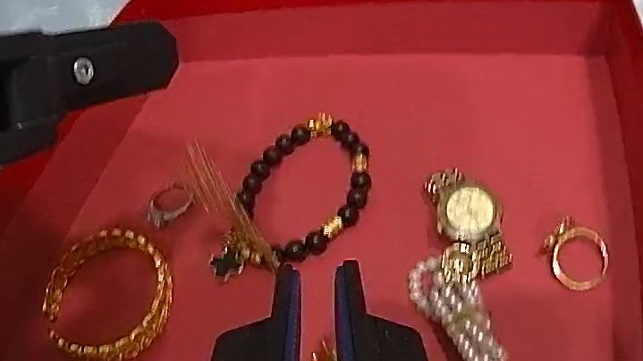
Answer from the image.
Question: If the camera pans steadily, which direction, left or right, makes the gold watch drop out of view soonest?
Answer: left

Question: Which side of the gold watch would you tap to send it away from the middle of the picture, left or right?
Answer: left

